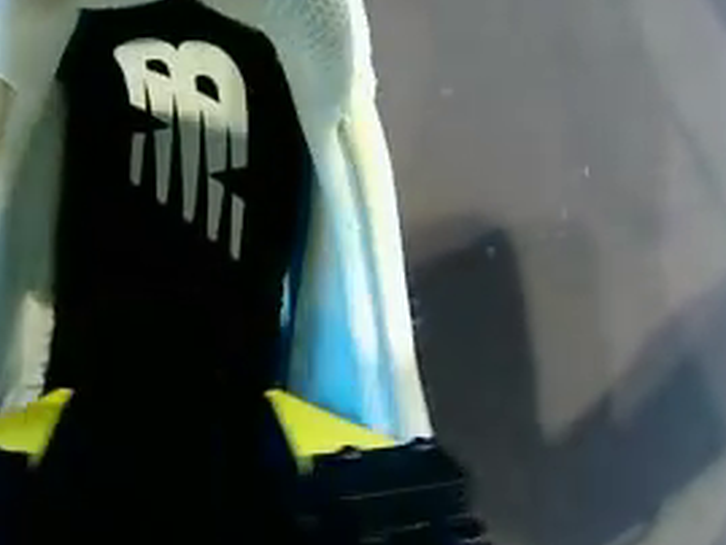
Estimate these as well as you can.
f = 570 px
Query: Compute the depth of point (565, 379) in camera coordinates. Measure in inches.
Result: 8.5 inches
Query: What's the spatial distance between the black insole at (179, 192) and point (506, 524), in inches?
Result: 7.3 inches
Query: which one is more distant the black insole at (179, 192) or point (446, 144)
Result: point (446, 144)
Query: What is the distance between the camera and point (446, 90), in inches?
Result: 7.4 inches
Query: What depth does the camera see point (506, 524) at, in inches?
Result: 8.5 inches
